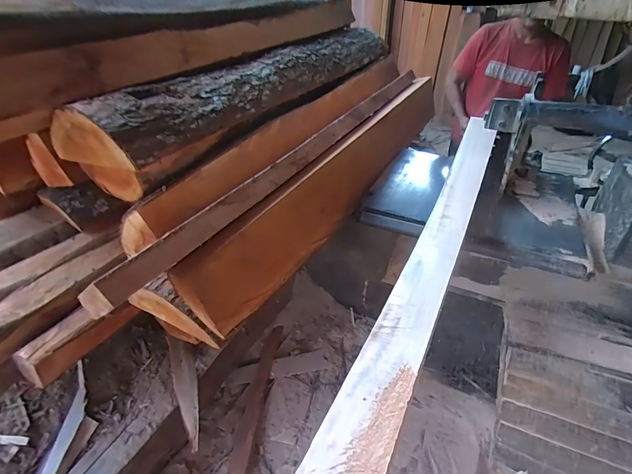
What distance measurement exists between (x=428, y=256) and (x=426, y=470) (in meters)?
0.932

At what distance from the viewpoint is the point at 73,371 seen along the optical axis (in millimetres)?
1183

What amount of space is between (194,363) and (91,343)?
35.4cm

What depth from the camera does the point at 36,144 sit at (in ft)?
3.222

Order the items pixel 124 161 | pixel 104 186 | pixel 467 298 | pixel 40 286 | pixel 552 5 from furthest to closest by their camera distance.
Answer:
pixel 467 298 > pixel 40 286 > pixel 104 186 > pixel 124 161 > pixel 552 5

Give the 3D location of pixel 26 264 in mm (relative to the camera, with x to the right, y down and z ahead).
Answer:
(-923, 89, 1090)

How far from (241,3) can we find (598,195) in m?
1.689

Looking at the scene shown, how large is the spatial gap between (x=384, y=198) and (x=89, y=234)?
1.126 m

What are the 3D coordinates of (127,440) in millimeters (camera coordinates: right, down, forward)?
(-613, 661, 1109)

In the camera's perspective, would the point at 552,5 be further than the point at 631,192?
No

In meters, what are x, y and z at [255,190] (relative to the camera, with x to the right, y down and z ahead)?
(-0.173, -0.133, 0.979)

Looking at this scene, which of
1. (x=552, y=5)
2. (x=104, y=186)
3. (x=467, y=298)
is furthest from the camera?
(x=467, y=298)

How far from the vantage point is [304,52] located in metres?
1.517

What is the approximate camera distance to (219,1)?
1.325 meters

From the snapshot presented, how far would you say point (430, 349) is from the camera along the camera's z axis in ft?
5.114

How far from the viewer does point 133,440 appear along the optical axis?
3.646 ft

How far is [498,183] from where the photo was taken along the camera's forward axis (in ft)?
4.438

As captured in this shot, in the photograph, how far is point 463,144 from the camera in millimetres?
1495

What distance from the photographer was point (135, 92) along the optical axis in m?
0.941

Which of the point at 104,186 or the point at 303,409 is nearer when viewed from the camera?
the point at 104,186

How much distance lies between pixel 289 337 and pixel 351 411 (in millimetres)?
1093

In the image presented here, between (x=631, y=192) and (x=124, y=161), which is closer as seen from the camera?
(x=124, y=161)

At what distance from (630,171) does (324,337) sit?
1.391 m
